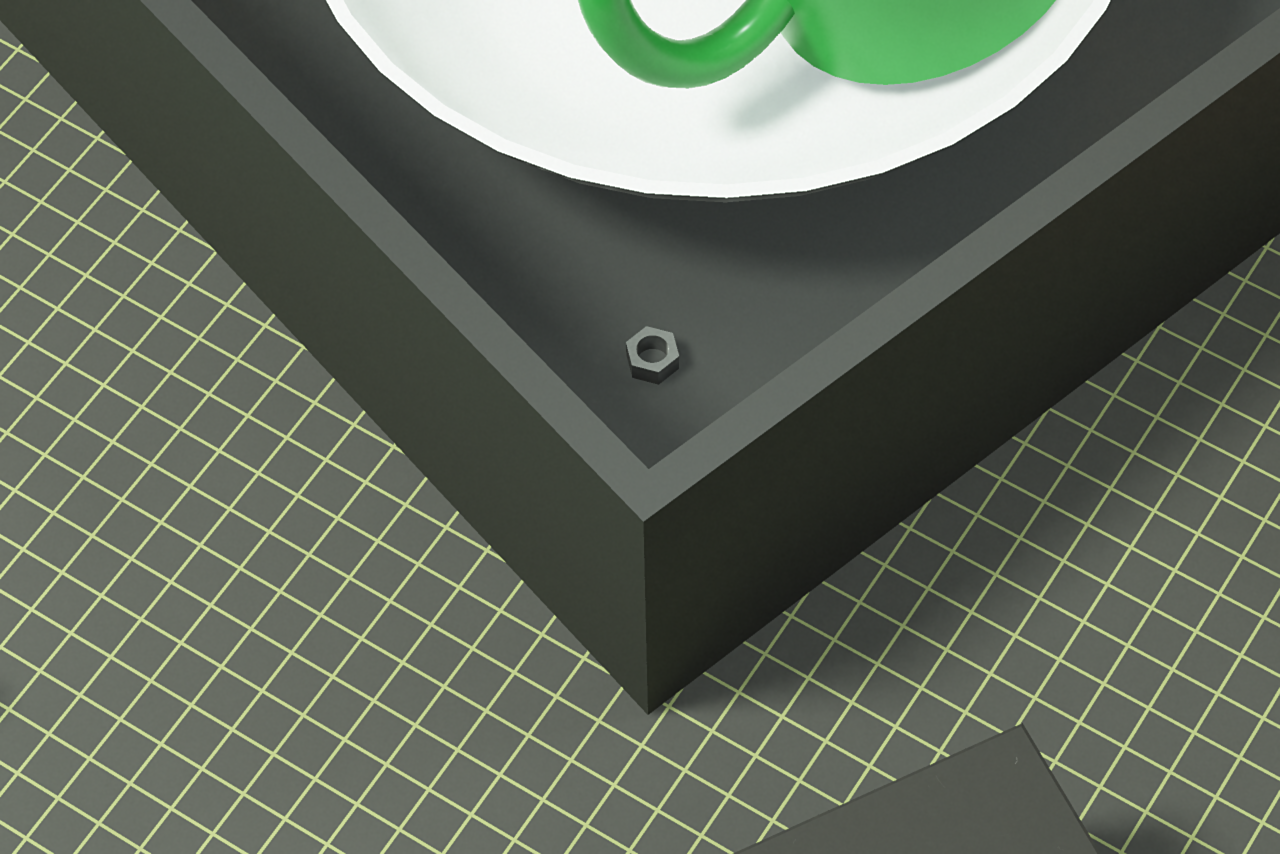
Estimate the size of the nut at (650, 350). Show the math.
Real span ≈ 1.2 cm
Endpoints: (645, 327), (659, 382)
Span in the image = √((659 - 645)² + (382 - 327)²) = 57 px
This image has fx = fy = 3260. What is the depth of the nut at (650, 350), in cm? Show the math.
Distance = focal length · real span / span in the image = 3260 · 1.2 / 57 = 68.6 cm
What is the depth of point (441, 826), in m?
0.60
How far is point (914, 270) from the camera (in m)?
0.66
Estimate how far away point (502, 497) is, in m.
0.61
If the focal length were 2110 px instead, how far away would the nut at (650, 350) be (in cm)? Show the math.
Distance = focal length · real span / span in the image = 2110 · 1.2 / 57 = 44.4 cm
